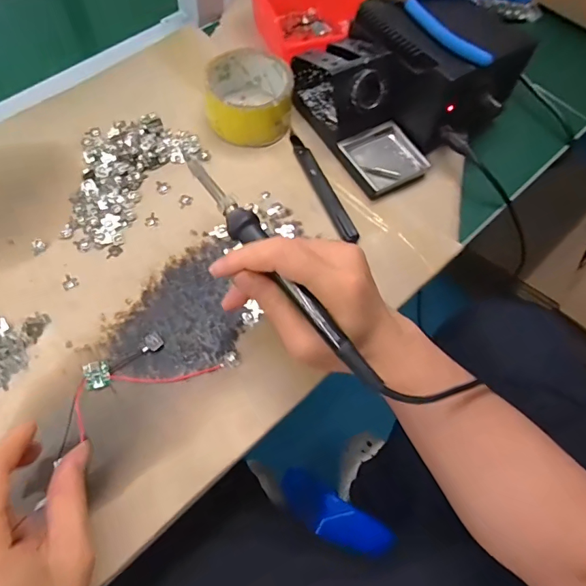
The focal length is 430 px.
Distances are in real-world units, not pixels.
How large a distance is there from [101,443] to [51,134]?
0.310 meters

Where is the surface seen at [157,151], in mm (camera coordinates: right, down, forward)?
(-134, -140, 417)

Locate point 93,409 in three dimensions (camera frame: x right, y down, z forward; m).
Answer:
(-0.152, 0.089, 0.314)

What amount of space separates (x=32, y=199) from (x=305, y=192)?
0.260 metres

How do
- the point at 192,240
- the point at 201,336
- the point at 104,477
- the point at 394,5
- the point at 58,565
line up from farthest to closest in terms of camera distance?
the point at 394,5 > the point at 192,240 > the point at 201,336 > the point at 104,477 > the point at 58,565

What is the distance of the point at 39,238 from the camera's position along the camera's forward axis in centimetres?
37.1

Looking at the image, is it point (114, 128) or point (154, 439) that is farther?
point (114, 128)

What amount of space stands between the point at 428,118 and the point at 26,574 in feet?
1.480

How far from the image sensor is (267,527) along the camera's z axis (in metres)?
0.525

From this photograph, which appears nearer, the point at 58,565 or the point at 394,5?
the point at 58,565

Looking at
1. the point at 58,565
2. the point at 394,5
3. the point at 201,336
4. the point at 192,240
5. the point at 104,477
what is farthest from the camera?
the point at 394,5

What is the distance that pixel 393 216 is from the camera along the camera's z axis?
16.44 inches

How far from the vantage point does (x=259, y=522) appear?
1.731 ft

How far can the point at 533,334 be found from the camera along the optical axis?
1.636ft

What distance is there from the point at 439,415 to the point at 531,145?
0.352 m

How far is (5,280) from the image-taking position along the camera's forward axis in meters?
0.355

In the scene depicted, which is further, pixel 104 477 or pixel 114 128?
pixel 114 128

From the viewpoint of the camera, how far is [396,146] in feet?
1.459

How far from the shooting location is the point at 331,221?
404mm

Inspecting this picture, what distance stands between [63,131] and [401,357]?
0.391m

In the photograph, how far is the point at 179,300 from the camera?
360mm

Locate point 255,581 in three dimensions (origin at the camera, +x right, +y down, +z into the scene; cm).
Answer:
(-4.4, 34.0, 49.6)

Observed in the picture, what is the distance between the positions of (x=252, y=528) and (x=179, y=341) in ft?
1.023
